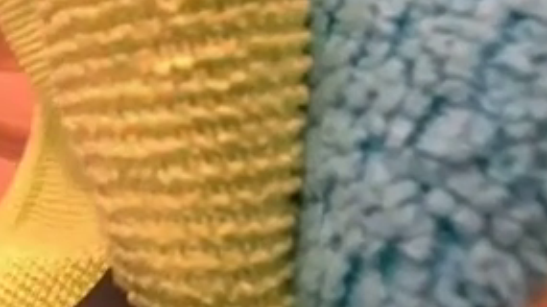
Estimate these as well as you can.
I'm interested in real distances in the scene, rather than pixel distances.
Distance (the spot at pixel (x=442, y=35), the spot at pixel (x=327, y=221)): 0.024 m
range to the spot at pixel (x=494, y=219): 0.069 m
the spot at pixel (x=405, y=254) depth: 0.068 m
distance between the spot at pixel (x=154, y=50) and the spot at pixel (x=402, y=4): 0.028 m
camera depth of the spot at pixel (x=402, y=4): 0.072 m
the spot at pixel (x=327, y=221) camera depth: 0.071 m
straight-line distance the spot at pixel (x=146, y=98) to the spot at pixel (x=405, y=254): 0.032 m
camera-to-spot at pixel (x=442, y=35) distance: 0.071 m
